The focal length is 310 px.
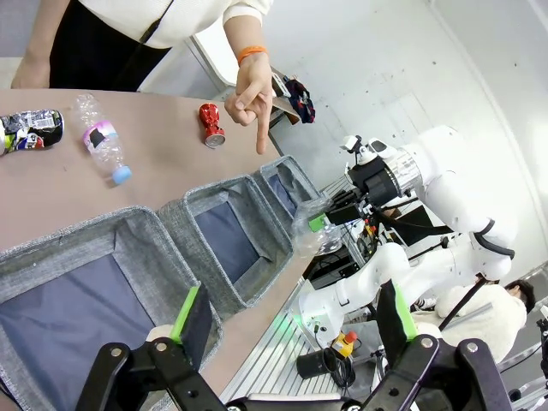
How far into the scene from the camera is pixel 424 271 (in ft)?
2.608

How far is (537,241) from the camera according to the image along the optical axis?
2871mm

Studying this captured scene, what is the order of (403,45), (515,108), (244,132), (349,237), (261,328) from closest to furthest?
(261,328) < (244,132) < (349,237) < (515,108) < (403,45)

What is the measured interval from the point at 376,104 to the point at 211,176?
3.112 meters

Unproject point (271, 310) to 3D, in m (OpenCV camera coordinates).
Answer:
(-0.014, 0.225, 0.674)

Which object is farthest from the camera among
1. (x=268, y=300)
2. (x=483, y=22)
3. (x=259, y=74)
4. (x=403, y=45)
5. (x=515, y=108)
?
(x=403, y=45)

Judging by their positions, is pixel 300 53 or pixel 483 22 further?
pixel 300 53

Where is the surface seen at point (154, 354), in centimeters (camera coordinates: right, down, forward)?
(-4.0, 4.7, 8.9)

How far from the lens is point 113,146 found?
447 mm

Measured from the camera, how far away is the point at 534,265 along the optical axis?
2943mm

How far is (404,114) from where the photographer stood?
10.649ft

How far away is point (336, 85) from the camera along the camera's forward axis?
3405mm

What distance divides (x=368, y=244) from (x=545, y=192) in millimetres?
2455

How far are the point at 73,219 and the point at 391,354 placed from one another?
433 millimetres

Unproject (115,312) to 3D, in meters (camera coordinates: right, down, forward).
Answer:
(-0.217, 0.138, 0.363)

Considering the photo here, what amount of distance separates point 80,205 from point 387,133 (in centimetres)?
345.7

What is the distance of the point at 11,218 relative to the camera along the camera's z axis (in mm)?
290

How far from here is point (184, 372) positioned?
0.082m

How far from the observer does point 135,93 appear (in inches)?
24.40

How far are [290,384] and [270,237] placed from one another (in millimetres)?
447

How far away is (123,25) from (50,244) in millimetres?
463

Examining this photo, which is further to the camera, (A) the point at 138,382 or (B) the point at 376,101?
(B) the point at 376,101

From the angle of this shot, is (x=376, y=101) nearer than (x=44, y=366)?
No
